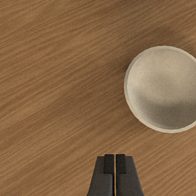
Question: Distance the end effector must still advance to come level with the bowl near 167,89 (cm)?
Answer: Around 12.1 centimetres

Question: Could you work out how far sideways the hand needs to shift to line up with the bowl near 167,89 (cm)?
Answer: Right by 5.6 centimetres

